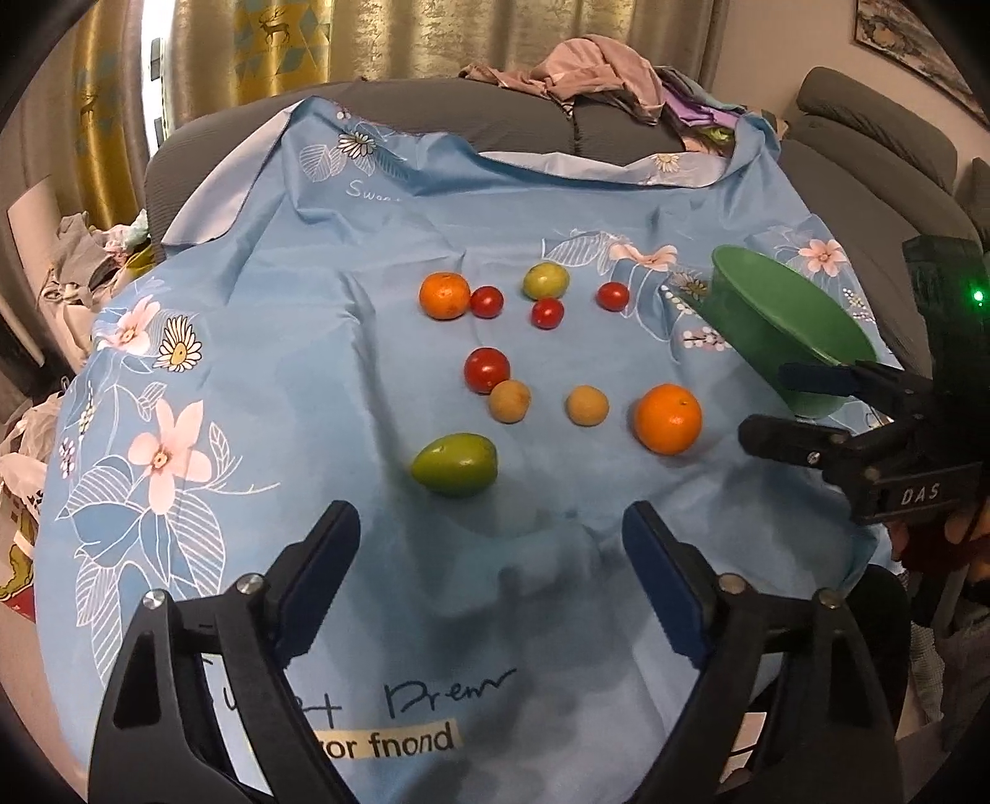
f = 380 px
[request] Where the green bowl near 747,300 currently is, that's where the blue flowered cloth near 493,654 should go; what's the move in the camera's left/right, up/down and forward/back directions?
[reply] right: 7.6 inches, up: 7.0 inches, forward: 4.4 inches
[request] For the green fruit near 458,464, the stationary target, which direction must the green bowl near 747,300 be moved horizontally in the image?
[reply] left
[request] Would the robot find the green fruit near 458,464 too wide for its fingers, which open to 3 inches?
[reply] no
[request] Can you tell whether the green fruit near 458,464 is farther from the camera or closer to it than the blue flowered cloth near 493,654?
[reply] farther
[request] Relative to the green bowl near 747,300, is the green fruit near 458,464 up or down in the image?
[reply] down
